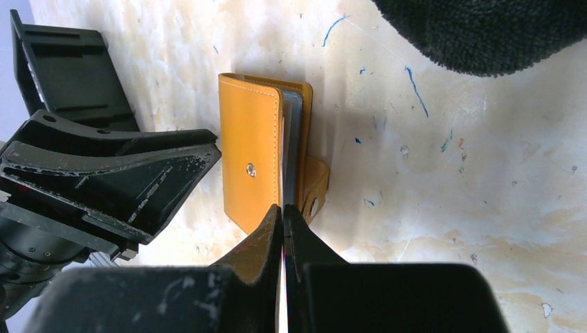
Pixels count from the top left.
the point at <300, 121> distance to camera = 16.9 cm
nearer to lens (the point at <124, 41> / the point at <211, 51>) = the point at <211, 51>
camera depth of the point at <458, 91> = 12.3 cm
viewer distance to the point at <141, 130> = 34.7 cm
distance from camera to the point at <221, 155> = 22.5 cm
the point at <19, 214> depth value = 17.1 cm
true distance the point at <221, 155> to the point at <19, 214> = 12.3 cm
